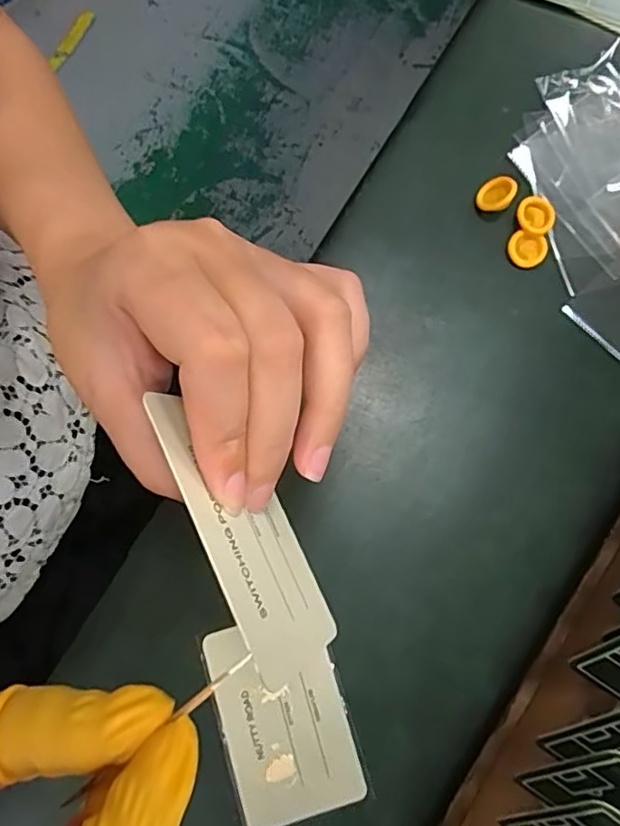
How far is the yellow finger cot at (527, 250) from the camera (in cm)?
30.5
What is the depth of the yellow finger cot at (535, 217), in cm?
30.7
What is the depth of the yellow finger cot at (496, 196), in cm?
30.7
